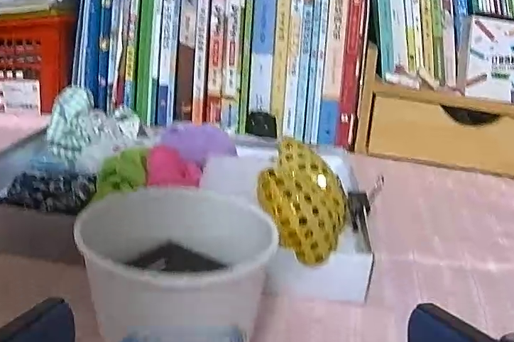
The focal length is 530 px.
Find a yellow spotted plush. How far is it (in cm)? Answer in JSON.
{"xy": [301, 193], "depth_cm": 31.7}
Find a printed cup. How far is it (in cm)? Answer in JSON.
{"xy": [175, 331], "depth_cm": 17.4}
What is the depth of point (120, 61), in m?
0.637
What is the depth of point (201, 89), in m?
0.660
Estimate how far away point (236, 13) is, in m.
0.627
